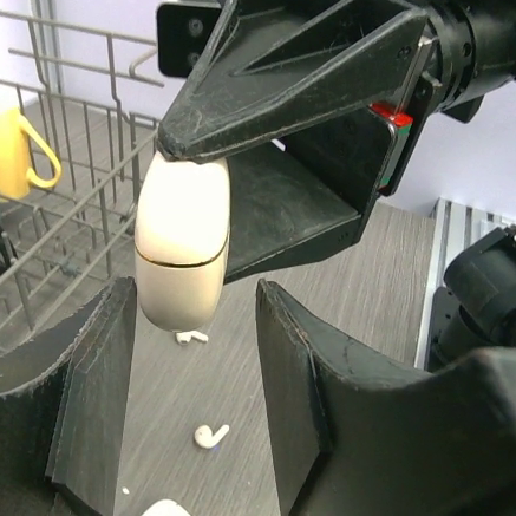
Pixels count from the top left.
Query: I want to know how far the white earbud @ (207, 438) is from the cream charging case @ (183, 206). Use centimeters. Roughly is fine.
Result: 32 centimeters
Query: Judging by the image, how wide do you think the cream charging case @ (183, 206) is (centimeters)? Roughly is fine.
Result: 2 centimeters
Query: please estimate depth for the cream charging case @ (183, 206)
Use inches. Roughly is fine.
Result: 4 inches
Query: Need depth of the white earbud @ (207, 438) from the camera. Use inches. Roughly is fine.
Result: 15 inches
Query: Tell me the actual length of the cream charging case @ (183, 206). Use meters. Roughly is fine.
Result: 0.04 meters
